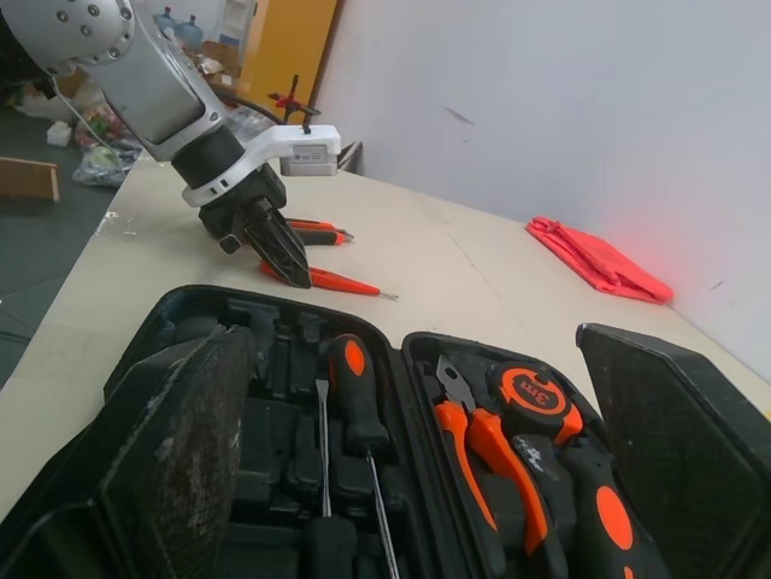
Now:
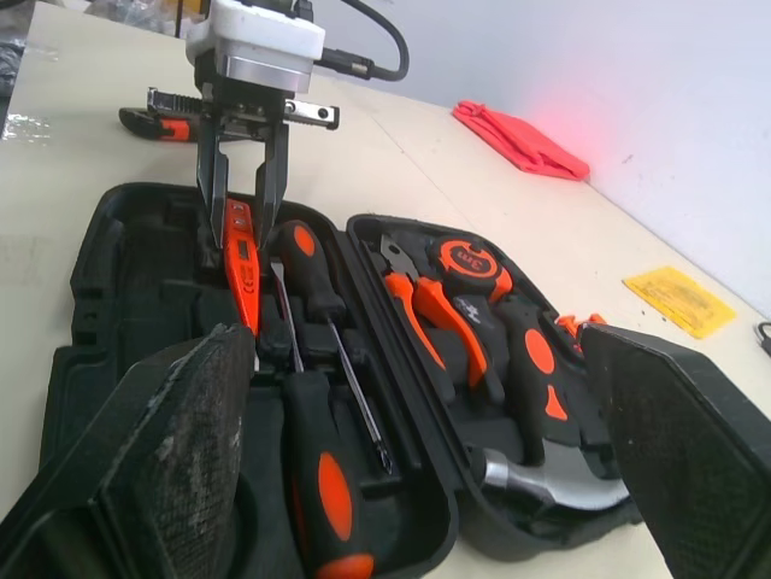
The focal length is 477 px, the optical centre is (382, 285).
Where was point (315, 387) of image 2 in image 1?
[338, 539]
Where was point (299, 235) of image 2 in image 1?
[350, 351]
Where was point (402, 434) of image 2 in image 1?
out of view
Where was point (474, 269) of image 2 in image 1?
[538, 404]
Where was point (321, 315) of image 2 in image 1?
[360, 446]
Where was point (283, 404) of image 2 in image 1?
[299, 557]
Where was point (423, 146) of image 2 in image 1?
[493, 260]
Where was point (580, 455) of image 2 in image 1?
out of view
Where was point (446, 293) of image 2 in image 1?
[505, 430]
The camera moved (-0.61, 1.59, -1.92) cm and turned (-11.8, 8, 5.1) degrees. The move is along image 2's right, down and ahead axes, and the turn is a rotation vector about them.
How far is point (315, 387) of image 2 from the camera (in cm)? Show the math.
Match in image 1: (338, 539)
Lens distortion: small
With the camera's turn undone = (338, 539) rotated by (11.8, -8, -5.1) degrees = (293, 433)
Shift in y = 433 - 387 = 46 px
Pixels from centre = 433 - 285 = 148 px
Depth = (focal length * move down - pixels from centre * move ahead) / shift = (477 * 1.59 - 148 * (-1.92)) / 46 = (758.43 - (-284.16)) / 46 = 1042.59 / 46 = 22.7 cm
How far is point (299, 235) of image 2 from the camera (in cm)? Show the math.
Match in image 1: (350, 351)
Lens distortion: small
With the camera's turn undone = (350, 351) rotated by (11.8, -8, -5.1) degrees = (284, 258)
Shift in y = 258 - 235 = 23 px
Pixels from centre = 258 - 285 = -27 px
Depth = (focal length * move down - pixels from centre * move ahead) / shift = (477 * 1.59 - (-27) * (-1.92)) / 23 = (758.43 - 51.84) / 23 = 706.59 / 23 = 30.7 cm
